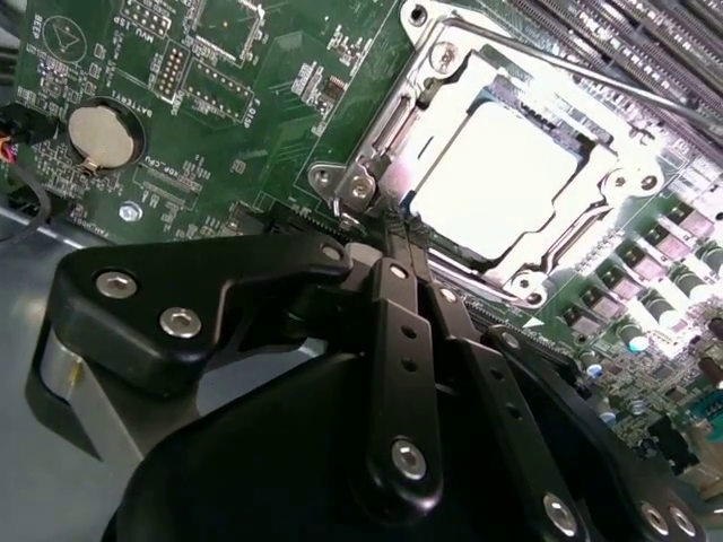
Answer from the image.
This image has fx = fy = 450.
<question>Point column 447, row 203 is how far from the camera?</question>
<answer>Roughly 15 cm</answer>
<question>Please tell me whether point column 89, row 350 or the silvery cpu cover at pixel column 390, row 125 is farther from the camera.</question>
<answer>The silvery cpu cover at pixel column 390, row 125</answer>
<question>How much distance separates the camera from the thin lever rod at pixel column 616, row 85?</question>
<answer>Roughly 13 cm</answer>
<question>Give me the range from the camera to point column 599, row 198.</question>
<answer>Roughly 15 cm</answer>
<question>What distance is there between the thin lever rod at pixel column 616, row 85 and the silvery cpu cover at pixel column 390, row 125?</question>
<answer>Roughly 7 cm</answer>
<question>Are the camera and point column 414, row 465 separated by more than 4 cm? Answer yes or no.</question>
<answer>Yes</answer>
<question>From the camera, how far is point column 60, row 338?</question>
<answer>Roughly 7 cm</answer>
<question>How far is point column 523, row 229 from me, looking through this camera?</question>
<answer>Roughly 15 cm</answer>
